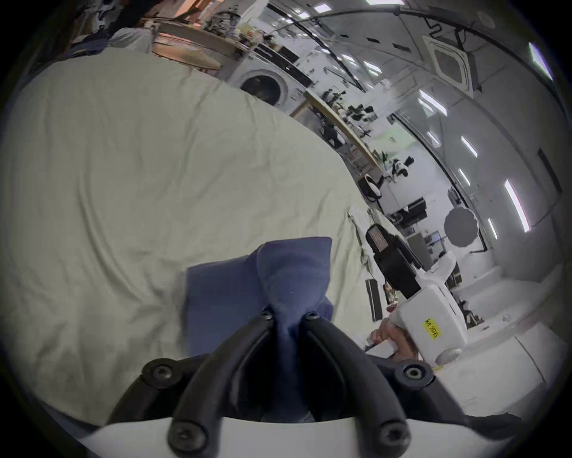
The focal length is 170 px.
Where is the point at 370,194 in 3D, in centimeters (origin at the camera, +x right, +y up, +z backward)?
(208.4, 86.1, -384.4)

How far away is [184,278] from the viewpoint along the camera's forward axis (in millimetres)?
205

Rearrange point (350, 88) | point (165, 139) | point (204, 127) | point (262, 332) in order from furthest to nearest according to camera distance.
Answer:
1. point (350, 88)
2. point (204, 127)
3. point (165, 139)
4. point (262, 332)

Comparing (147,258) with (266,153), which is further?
(266,153)

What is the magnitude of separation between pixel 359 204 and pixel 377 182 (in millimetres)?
3813

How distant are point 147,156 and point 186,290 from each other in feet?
0.82

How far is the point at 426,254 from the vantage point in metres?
2.68

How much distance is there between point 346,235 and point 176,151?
577 mm

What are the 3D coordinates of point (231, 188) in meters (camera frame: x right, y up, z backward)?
(-0.114, 0.086, -0.338)

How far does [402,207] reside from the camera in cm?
405.0

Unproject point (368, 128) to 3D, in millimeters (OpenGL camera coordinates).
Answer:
(3316, 4058, -5522)

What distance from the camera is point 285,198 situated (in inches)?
17.74

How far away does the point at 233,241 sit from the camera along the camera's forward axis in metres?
0.29

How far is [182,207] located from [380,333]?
1.246 ft

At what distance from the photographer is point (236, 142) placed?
0.41m

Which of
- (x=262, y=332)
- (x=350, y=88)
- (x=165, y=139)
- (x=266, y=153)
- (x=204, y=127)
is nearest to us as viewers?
(x=262, y=332)

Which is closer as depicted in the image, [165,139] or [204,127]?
[165,139]

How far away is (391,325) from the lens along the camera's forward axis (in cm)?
18.9

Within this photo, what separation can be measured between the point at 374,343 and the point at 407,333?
0.245 ft

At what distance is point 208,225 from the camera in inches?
10.61

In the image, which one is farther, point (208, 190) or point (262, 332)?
point (208, 190)

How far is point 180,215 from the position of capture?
0.24 metres

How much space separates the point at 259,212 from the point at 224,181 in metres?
0.10
